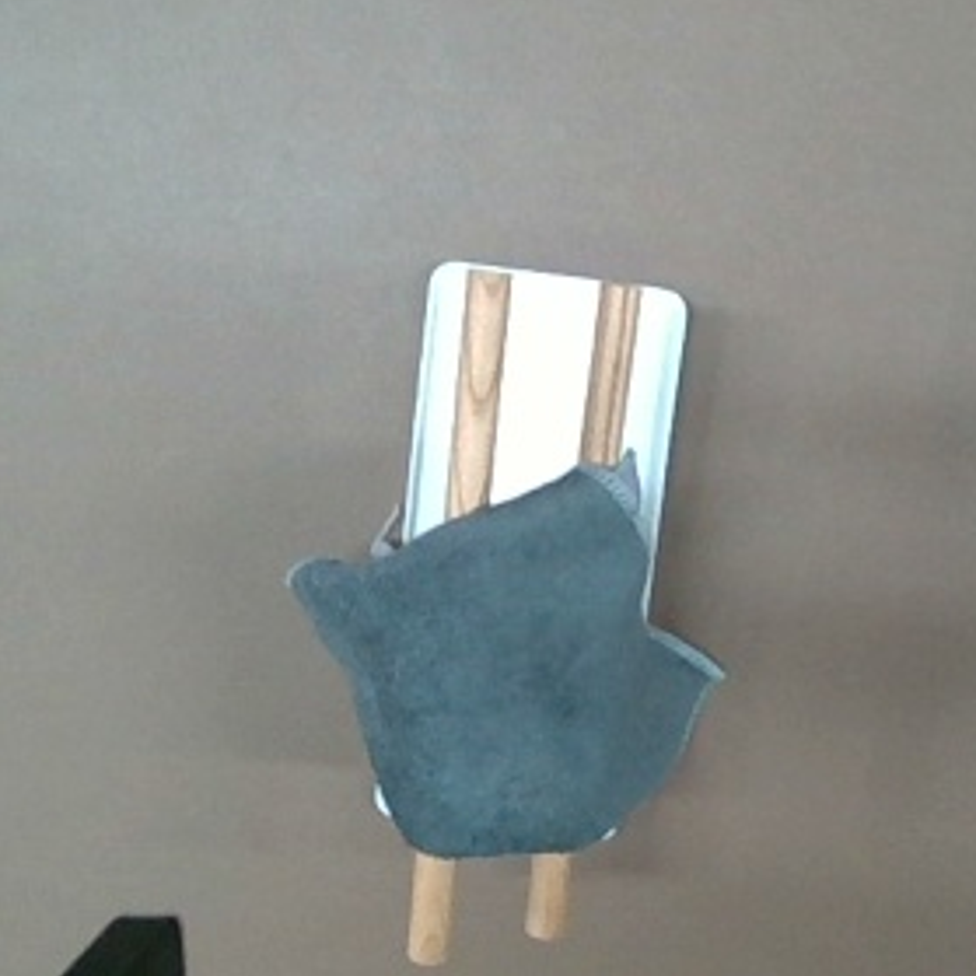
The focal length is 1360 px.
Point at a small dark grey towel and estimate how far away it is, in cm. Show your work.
Position in the image: (529, 711)
Endpoints: (364, 738), (644, 619)
Size in the image = √((644 - 364)² + (738 - 619)²) = 304 px
Real size ≈ 10.6 cm
Depth = focal length × real size / size in the image = 1360 × 10.6 / 304 = 47.4 cm
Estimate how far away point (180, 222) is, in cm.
55.1
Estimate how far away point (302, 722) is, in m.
0.58
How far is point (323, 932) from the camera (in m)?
0.59
